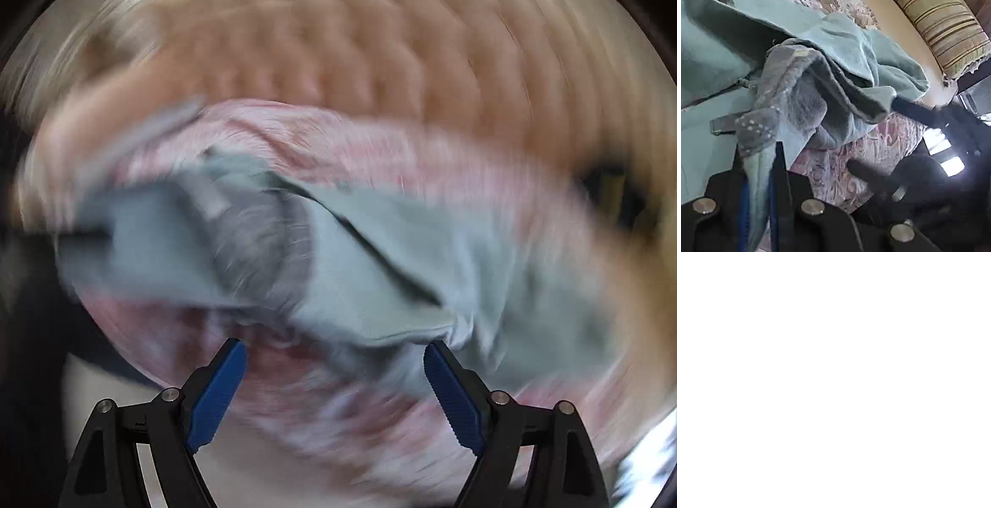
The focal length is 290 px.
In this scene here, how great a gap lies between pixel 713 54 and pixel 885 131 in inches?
11.46

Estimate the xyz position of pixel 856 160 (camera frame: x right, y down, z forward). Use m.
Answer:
(0.016, 0.026, 0.219)

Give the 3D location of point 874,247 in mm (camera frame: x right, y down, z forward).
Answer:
(13, 35, 78)

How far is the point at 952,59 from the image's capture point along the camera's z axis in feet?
2.79

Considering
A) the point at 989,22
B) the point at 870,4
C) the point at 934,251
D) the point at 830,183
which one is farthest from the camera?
the point at 989,22

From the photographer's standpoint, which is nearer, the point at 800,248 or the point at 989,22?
the point at 800,248

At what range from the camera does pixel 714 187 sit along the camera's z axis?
91 mm

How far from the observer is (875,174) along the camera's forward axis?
209 millimetres

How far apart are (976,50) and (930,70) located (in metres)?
0.25

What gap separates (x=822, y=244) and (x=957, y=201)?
0.15m

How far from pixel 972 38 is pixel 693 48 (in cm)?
93.4

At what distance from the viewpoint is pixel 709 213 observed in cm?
7.6

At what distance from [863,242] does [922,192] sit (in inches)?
5.15

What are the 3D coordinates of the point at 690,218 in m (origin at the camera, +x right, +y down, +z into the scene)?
(-0.039, 0.028, 0.072)

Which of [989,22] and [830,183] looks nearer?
[830,183]

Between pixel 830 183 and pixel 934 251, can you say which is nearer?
pixel 934 251

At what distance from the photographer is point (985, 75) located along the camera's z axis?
1329 mm

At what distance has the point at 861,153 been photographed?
0.36 metres

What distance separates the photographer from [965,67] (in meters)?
0.86

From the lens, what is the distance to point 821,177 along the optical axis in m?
0.30

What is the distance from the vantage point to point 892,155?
42.9cm

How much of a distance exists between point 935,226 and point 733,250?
0.492 ft

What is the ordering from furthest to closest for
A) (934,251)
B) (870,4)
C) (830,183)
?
(870,4) → (830,183) → (934,251)
